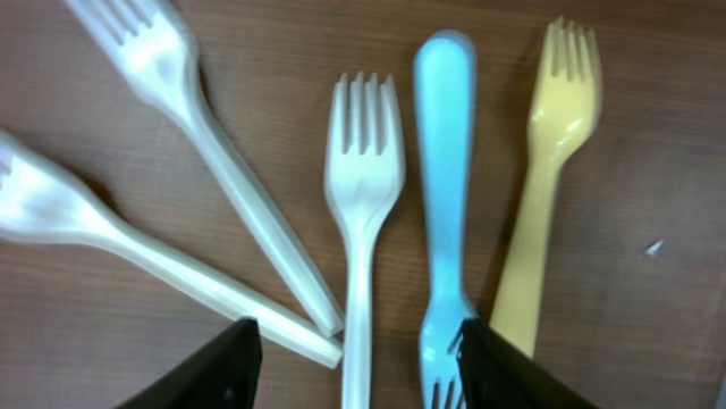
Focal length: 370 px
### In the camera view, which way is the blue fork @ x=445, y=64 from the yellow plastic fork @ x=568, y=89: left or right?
Left

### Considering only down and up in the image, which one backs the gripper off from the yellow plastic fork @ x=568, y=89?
Down

